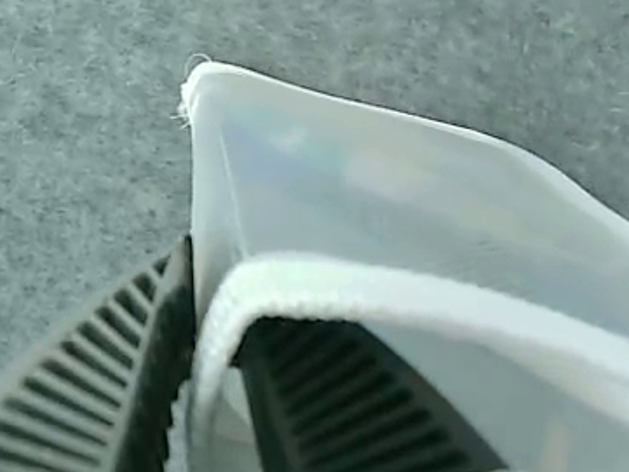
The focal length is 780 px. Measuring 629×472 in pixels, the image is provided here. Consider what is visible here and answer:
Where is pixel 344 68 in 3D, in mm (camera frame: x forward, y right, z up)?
(319, 12, 69)

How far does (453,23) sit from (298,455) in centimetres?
27.0

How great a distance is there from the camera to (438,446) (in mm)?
89

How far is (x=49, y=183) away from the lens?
0.294m

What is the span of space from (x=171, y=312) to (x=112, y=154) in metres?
0.196

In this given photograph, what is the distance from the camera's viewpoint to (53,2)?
30.3 cm

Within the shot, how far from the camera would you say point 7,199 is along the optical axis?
0.291m

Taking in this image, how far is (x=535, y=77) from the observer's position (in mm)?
332

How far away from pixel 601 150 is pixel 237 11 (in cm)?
16.2

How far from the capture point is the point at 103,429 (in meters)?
0.092

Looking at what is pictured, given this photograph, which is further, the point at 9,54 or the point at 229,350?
the point at 9,54

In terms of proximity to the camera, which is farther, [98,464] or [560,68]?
[560,68]

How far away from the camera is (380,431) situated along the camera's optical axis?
93mm

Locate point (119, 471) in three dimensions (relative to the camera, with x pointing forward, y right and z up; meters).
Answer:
(0.088, -0.021, -0.026)

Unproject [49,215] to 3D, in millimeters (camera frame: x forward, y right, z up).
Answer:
(293, -100, 8)

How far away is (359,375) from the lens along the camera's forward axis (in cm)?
10.1

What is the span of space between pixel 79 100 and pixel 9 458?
9.23 inches

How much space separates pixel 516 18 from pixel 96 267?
0.201 m

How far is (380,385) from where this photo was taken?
0.324 feet

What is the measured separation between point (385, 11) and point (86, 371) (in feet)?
0.843
